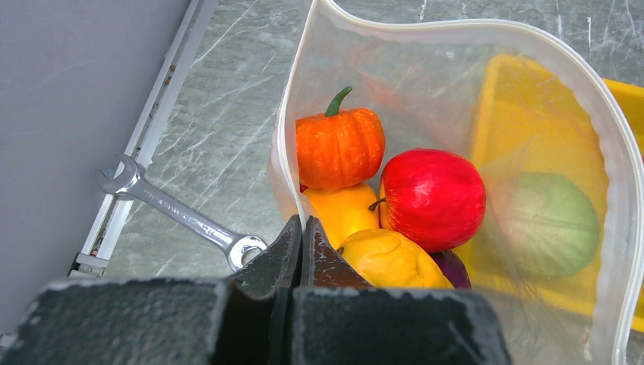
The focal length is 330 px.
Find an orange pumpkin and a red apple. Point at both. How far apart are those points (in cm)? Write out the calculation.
Orange pumpkin: at (341, 134), depth: about 23.1 cm
Red apple: at (430, 204), depth: about 21.3 cm
Gap across the image: about 7.4 cm
Depth gap = 23.1 - 21.3 = 1.8 cm
Straight-line distance = sqrt(gap across the image^2 + depth gap^2) = sqrt(7.4^2 + 1.8^2) = 7.6 cm
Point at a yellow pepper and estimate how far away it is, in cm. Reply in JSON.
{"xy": [387, 258], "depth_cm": 17.4}
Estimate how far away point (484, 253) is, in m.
0.30
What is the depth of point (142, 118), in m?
0.41
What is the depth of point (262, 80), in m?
0.41
